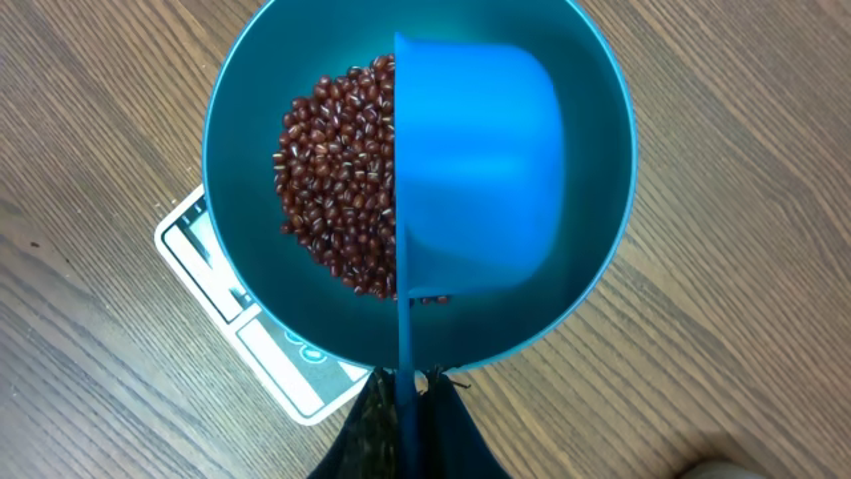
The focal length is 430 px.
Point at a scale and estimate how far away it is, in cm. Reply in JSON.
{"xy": [309, 379], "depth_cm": 25.5}
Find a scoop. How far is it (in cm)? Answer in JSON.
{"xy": [480, 145], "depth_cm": 17.8}
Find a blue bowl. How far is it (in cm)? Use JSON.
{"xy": [306, 39], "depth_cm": 19.2}
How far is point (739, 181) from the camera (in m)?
0.263
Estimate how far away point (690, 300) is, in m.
0.265
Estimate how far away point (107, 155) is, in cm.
27.4
